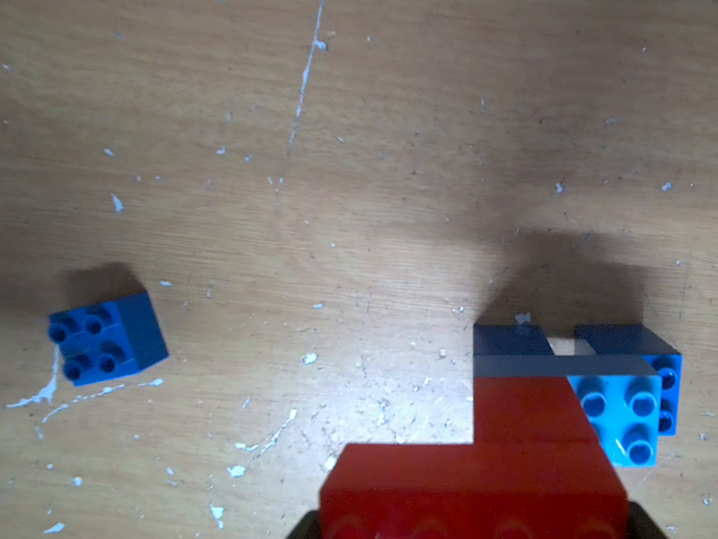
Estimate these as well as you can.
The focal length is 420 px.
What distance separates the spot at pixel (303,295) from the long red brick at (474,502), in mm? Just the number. 142
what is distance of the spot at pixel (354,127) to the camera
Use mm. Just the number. 189
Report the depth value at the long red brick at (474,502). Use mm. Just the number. 75
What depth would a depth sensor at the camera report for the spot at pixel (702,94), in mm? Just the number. 150
